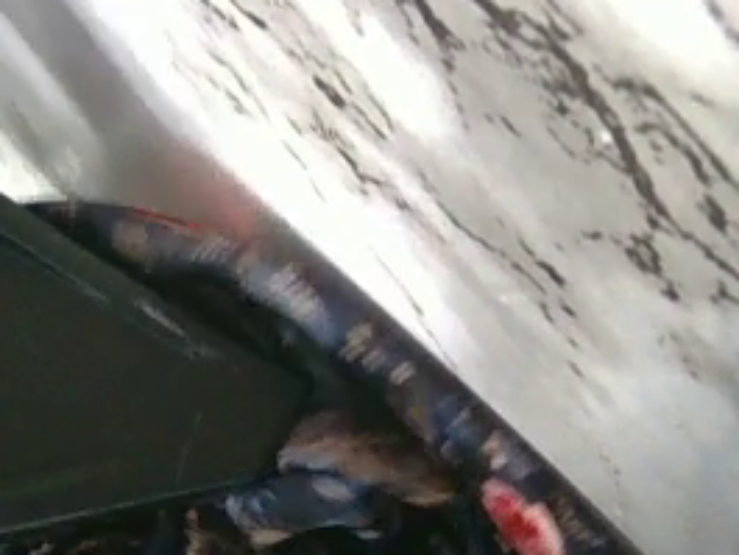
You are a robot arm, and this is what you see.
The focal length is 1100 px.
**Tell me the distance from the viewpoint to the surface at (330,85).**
About 3.2 inches from the camera.

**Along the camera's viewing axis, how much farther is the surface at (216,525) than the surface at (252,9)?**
Estimated 1.6 inches.

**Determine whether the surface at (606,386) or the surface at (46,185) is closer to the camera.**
It's the surface at (606,386).

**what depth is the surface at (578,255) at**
That's 2.7 inches.

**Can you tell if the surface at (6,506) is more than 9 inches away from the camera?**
no

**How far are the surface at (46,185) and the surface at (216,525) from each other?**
It's about 3.7 inches.

